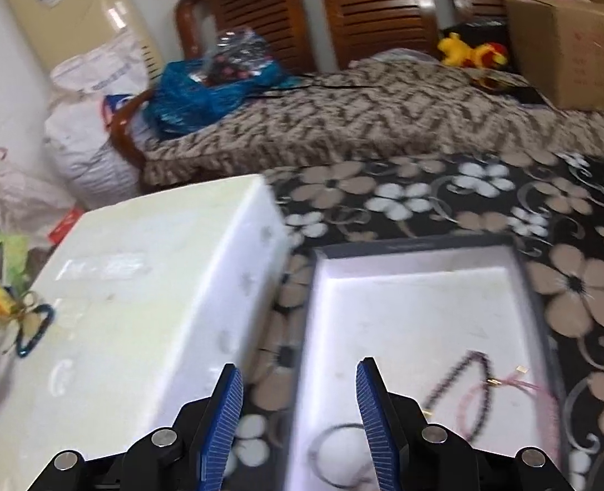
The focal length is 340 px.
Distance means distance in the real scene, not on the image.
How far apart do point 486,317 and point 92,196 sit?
123.3 centimetres

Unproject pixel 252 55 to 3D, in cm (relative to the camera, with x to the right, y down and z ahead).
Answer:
(-18.1, -71.4, 112.8)

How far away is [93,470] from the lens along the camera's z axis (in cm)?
5.8

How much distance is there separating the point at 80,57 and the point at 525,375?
57.37 inches

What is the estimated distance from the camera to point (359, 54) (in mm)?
1084

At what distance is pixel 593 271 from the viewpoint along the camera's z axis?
0.23 meters

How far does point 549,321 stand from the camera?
215 mm

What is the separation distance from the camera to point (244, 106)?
111.0cm

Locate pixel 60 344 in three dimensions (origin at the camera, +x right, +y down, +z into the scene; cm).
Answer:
(-20.1, 7.5, 22.3)

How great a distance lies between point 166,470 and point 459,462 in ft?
0.22

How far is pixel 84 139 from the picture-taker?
0.93 metres

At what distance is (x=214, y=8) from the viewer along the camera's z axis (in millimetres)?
1175

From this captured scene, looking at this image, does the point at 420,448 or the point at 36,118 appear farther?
the point at 36,118

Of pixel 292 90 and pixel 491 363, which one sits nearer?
pixel 491 363

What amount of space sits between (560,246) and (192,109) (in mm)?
1098

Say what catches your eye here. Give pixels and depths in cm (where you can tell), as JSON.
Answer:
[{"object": "pink cord bracelet", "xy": [524, 387]}, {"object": "cardboard box", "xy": [574, 48]}, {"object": "dark bead bracelet", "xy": [459, 381]}, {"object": "white tray", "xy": [412, 259], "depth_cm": 27.4}]

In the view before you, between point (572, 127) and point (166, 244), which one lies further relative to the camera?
point (572, 127)

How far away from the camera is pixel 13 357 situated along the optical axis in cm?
23.7
